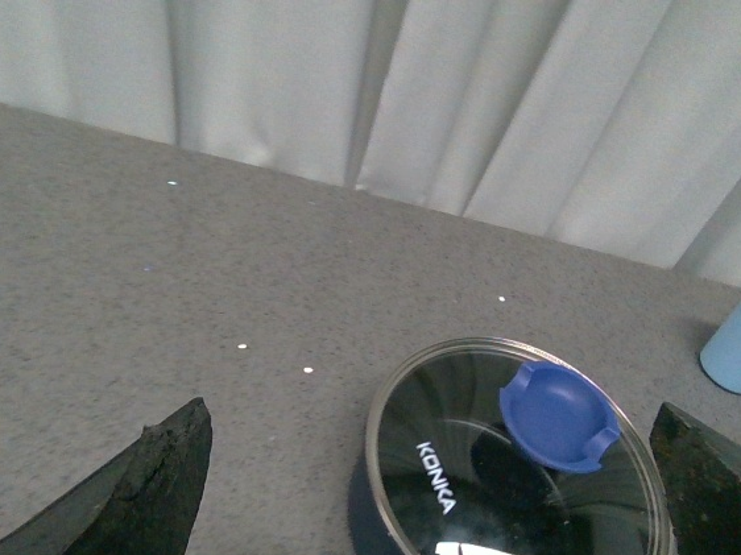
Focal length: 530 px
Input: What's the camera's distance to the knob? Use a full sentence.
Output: The knob appears at a camera distance of 10.2 inches.
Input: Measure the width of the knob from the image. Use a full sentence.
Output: To fit around the knob, the fingers should spread 2.2 inches.
